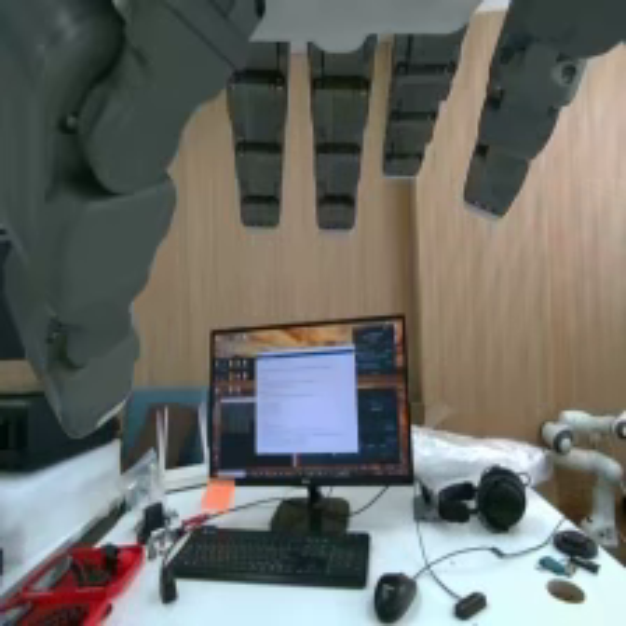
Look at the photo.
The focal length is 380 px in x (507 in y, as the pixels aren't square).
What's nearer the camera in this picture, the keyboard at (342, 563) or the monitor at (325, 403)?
the keyboard
